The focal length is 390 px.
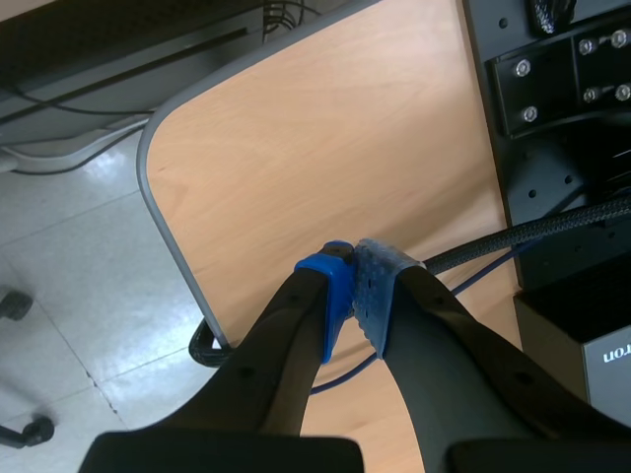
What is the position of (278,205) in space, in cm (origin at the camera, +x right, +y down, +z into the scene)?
(-2.9, -2.8, 27.8)

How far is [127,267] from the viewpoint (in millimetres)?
1001

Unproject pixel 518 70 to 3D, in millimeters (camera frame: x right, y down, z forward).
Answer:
(132, -115, 254)

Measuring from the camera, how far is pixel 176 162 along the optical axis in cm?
25.9

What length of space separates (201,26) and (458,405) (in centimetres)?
43.5

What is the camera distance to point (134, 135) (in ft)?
2.97

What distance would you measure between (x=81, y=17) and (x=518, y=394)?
471mm

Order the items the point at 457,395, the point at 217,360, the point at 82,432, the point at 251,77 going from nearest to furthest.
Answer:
the point at 457,395, the point at 251,77, the point at 217,360, the point at 82,432

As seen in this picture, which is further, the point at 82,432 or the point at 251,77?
the point at 82,432

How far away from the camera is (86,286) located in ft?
3.29

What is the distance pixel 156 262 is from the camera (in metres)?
1.01

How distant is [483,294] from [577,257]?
3.19 inches

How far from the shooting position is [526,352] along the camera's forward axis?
0.33m

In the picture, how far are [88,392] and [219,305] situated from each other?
1.07 meters

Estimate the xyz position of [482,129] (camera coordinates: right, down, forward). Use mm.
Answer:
(119, -84, 281)

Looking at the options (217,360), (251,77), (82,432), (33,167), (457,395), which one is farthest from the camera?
(82,432)

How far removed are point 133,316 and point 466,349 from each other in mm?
1121

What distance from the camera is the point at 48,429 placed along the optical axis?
1.11 meters

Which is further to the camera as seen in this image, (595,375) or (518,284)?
(518,284)

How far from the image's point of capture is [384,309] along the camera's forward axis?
10.9cm

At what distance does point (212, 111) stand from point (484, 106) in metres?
0.19

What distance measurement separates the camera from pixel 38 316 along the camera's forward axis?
101.1 cm

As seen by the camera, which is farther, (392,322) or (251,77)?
(251,77)
